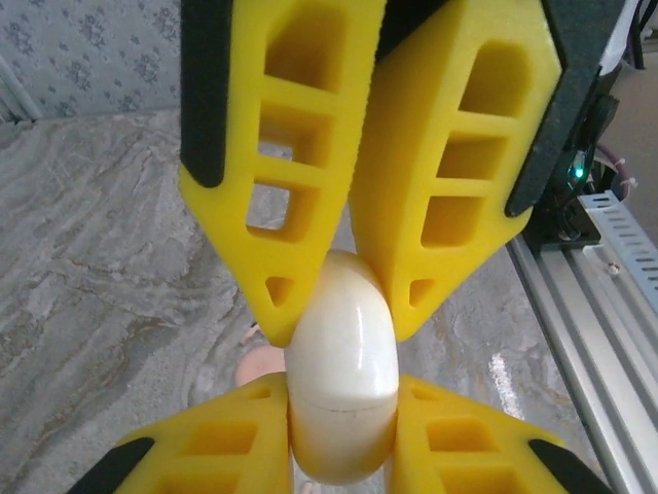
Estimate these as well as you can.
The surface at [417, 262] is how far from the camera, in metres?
Estimated at 0.074 metres.
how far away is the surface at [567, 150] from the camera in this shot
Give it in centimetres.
That's 39.1 centimetres.
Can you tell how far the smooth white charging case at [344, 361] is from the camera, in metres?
The smooth white charging case at [344, 361] sits about 0.067 metres away.
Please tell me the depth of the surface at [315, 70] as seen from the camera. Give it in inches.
Depth: 2.5 inches.
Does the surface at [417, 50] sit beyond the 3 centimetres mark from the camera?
Yes.
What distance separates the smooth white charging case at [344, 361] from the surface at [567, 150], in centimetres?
About 41.1 centimetres apart.
